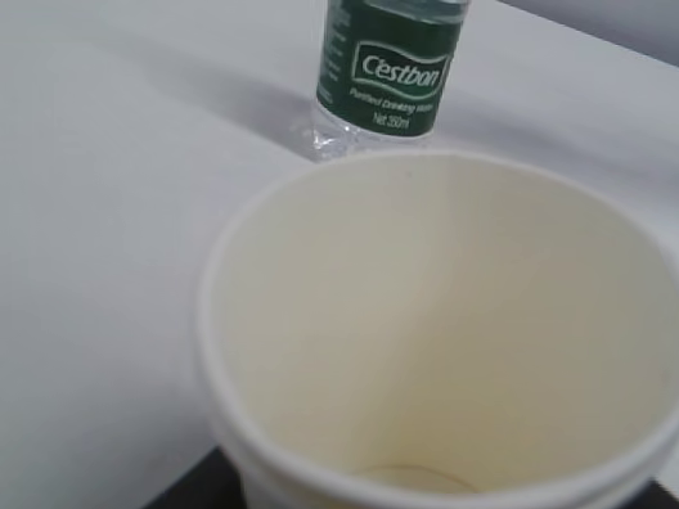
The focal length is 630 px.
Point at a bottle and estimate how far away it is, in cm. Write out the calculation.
Pixel: (387, 48)
Endpoints: (318, 79), (445, 79)
Apparent size = 445 − 318 = 127 px
Real size ≈ 5.8 cm
Distance = focal length × real size ÷ apparent size = 630 × 5.8 ÷ 127 = 28.8 cm
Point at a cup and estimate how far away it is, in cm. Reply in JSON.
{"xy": [453, 350], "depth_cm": 12.8}
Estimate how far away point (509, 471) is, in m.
0.135
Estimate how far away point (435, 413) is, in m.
0.142
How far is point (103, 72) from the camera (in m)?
0.320
